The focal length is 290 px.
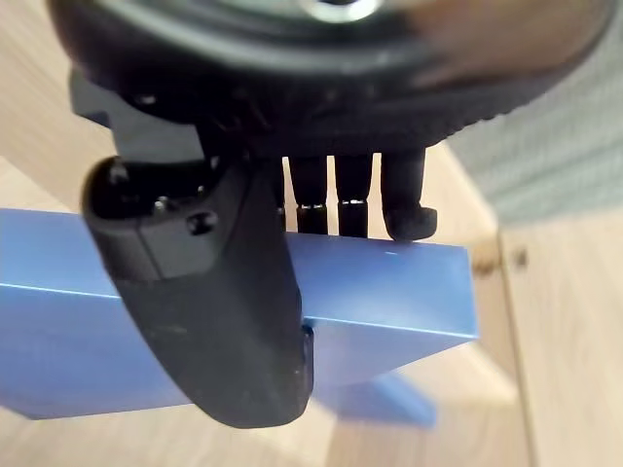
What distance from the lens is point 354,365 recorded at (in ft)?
0.461

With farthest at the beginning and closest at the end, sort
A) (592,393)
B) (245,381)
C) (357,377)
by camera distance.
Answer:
(592,393)
(357,377)
(245,381)

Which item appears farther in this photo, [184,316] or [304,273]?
[304,273]

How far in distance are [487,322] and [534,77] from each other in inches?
21.97

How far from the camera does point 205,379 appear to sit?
0.254 feet

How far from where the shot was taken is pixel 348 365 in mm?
141

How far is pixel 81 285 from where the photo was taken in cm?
9.1

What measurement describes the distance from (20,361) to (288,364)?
162 mm

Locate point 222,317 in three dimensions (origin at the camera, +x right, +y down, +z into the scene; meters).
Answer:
(-0.020, 0.017, 0.063)

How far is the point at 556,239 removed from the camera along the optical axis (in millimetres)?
542

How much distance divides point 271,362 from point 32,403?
0.298 metres

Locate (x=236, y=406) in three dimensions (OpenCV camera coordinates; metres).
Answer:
(-0.025, 0.051, 0.089)

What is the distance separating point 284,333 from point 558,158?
77.0cm

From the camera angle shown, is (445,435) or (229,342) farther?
(445,435)

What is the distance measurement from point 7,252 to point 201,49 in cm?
10.7

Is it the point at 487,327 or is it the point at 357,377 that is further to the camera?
the point at 487,327

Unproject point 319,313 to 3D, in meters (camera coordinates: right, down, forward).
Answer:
(0.001, 0.027, 0.104)

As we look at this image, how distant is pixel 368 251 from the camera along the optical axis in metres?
0.123

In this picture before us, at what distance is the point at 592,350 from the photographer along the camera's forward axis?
39.2cm

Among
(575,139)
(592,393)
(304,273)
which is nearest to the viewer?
(304,273)

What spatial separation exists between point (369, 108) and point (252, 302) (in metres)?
0.046

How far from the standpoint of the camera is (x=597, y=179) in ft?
2.013

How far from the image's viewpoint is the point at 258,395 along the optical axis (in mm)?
87
